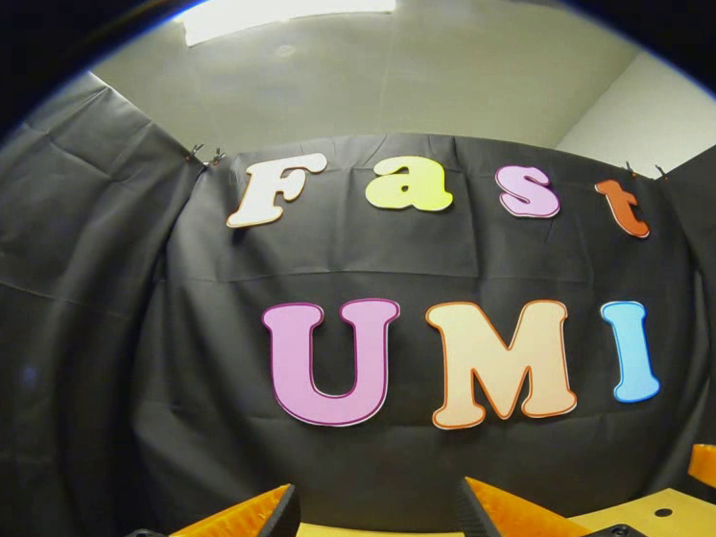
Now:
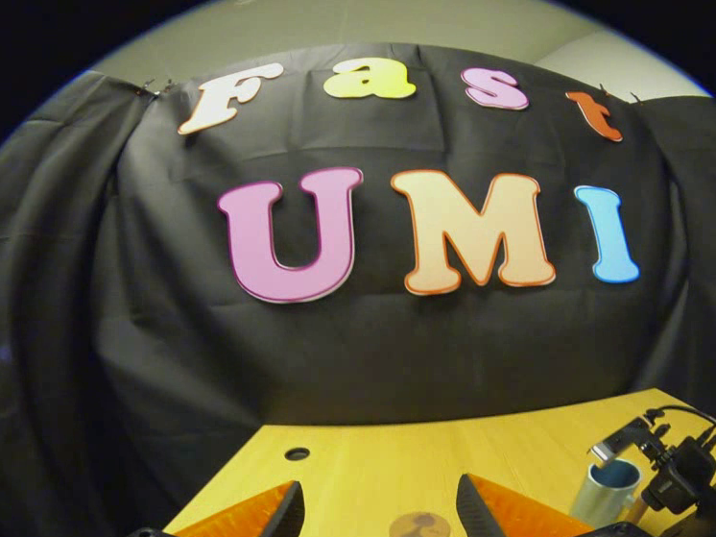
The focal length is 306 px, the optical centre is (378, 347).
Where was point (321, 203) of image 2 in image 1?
[359, 335]
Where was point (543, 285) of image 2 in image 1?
[564, 414]
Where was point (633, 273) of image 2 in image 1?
[654, 388]
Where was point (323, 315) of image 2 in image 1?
[355, 439]
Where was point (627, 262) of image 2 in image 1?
[648, 378]
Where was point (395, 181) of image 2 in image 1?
[430, 314]
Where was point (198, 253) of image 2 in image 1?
[240, 362]
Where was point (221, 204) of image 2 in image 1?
[265, 319]
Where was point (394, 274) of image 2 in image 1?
[423, 407]
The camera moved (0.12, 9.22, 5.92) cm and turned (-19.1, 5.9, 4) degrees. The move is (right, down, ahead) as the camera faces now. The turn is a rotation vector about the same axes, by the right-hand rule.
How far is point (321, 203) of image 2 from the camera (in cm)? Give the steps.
Same point in image 1: (359, 335)
Lens distortion: too large to triangulate
Depth by eye: about 58.6 cm
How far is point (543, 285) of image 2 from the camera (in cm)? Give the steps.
Same point in image 1: (564, 414)
Lens distortion: too large to triangulate
Depth by eye: about 65.4 cm
